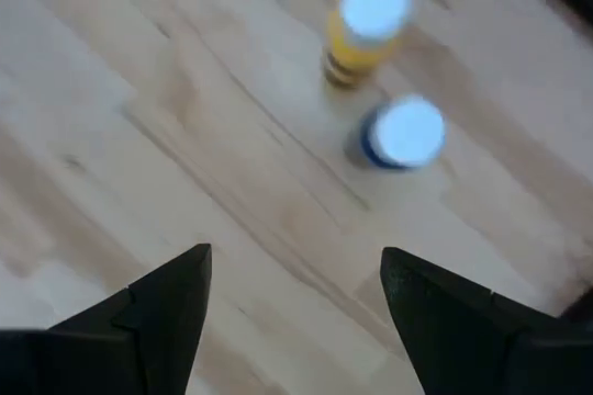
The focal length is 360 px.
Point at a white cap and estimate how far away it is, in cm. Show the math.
Location: (407, 133)
Endpoints: (393, 164), (425, 100)
Apparent span = sqrt((425 - 393)^2 + (164 - 100)^2) = 72 px
Real span: about 2.9 cm
Depth = focal length * real span / apparent span = 360 * 2.9 / 72 = 14.5 cm
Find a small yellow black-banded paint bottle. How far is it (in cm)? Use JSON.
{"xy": [368, 21], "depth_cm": 14.3}
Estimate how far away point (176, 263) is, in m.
0.089
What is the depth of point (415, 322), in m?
0.086
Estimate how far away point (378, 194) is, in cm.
24.4
